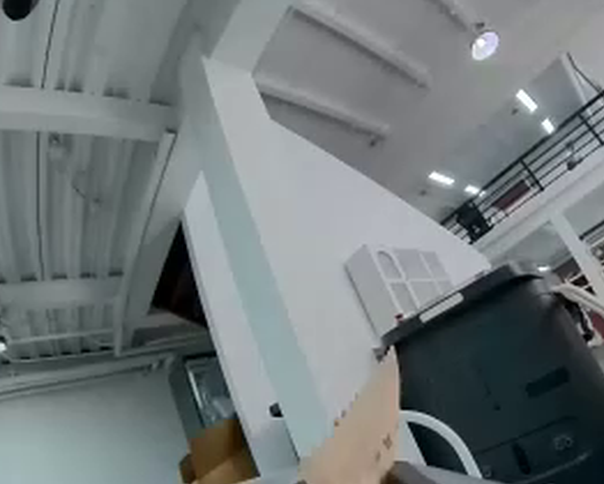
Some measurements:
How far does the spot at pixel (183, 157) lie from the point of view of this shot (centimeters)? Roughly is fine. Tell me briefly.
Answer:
Roughly 189 centimetres from the viewpoint.
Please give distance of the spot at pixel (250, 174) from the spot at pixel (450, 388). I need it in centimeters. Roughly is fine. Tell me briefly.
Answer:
They're about 91 centimetres apart.
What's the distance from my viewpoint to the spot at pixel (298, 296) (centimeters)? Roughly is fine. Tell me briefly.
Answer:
95 centimetres or so.
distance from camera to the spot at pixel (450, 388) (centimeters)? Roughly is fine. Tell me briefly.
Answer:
It's about 82 centimetres away.
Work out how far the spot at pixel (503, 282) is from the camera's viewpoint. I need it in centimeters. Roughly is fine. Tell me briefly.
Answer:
That's 76 centimetres.
